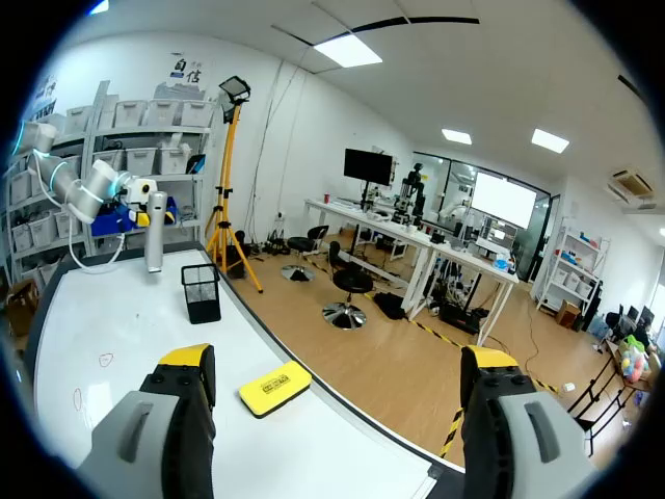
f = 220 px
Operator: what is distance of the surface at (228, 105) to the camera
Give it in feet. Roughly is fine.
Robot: 6
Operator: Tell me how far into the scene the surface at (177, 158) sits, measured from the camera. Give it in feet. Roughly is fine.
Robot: 4
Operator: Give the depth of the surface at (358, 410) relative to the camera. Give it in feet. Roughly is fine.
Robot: 1
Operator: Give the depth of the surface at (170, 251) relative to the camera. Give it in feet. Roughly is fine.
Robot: 2
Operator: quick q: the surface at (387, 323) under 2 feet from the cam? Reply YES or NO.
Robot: NO
